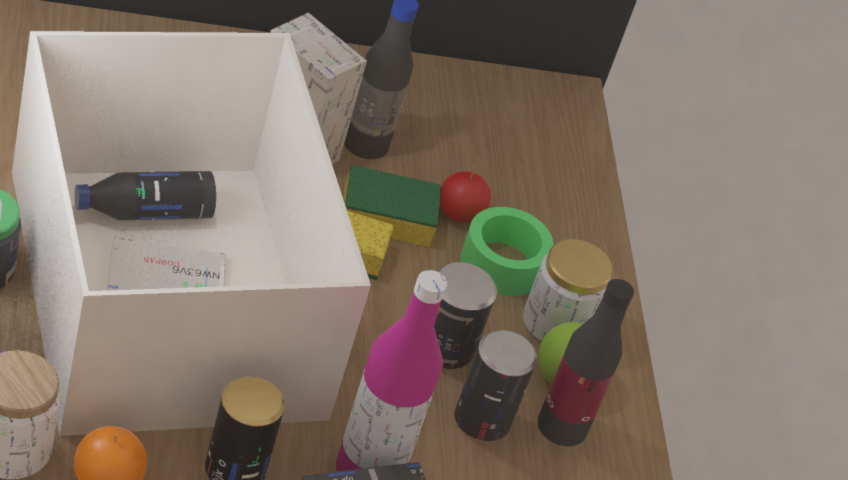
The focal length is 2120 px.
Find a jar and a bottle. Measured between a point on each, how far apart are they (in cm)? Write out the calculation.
Jar: pixel (567, 286), depth: about 244.4 cm
Bottle: pixel (151, 195), depth: about 246.4 cm
Gap across the image: about 49.4 cm
Depth gap = 246.4 - 244.4 = 2.0 cm
Distance = sqrt(gap across the image^2 + depth gap^2) = sqrt(49.4^2 + 2.0^2) = 49.4 cm
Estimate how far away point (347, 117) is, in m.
2.60
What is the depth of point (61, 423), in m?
2.24
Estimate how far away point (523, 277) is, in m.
2.54
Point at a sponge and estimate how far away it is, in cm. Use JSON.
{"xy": [395, 202], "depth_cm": 256.6}
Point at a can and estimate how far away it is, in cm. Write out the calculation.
Pixel: (245, 430)
Edges: (215, 424), (275, 438)
Apparent size = sqrt((275 - 215)^2 + (438 - 424)^2) = 62 px
Actual size: about 6.3 cm
Distance = focal length * actual size / apparent size = 2120 * 6.3 / 62 = 215.4 cm
